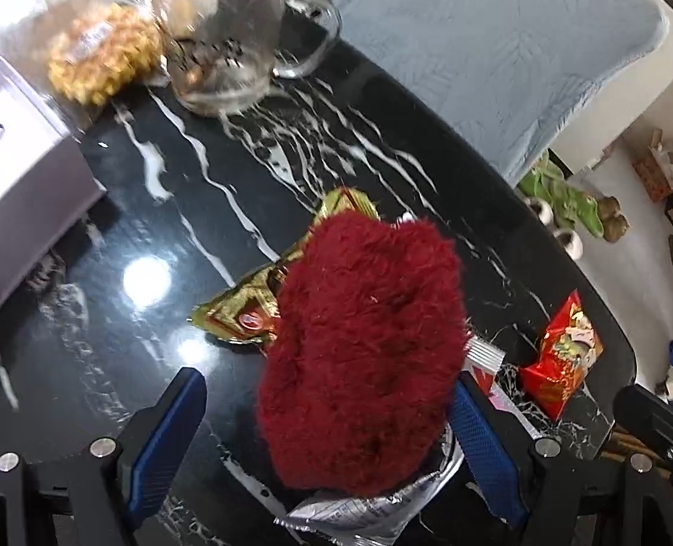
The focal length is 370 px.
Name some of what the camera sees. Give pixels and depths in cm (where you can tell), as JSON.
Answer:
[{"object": "glass mug", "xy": [241, 46]}, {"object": "gold wrapper", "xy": [243, 310], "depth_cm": 16.6}, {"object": "silver foil packet", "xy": [365, 511], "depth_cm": 12.4}]

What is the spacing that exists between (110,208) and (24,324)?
0.09 m

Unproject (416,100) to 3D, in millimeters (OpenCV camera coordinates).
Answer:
(68, -145, 277)

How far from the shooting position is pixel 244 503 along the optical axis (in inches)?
5.85

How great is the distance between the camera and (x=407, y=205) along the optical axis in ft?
0.76

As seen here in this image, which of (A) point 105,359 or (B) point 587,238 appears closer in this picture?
(A) point 105,359

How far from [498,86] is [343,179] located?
32.4cm

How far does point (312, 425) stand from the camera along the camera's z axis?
0.11 metres

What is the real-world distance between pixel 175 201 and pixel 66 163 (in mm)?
72

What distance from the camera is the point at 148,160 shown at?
207mm

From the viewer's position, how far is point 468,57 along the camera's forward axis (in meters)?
0.40

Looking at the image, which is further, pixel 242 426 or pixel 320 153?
pixel 320 153

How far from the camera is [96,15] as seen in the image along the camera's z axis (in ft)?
0.60

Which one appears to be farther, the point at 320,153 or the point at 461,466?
the point at 320,153

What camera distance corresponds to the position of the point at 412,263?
0.10m

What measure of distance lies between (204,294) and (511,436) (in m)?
0.16

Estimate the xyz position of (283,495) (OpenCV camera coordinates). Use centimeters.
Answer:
(-2.5, 11.0, 15.4)

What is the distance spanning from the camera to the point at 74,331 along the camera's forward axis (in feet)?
0.53
